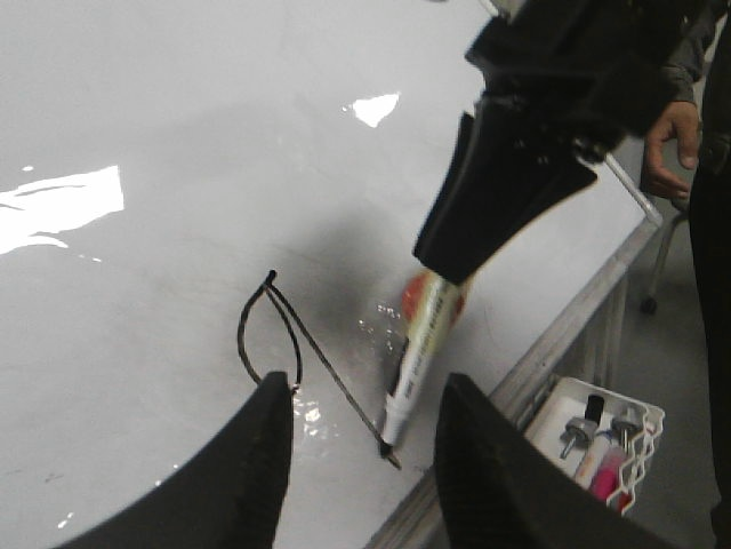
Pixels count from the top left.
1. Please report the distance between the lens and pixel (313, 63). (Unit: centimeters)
Somewhere near 38.4 cm.
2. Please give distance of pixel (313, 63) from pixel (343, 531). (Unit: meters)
Around 0.285 m.
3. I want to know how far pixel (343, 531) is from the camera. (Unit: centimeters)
It's roughly 24.4 cm from the lens.
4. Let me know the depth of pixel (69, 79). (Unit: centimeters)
26.8 cm or so.
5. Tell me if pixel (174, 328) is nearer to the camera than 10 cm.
No
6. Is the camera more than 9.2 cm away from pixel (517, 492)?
No
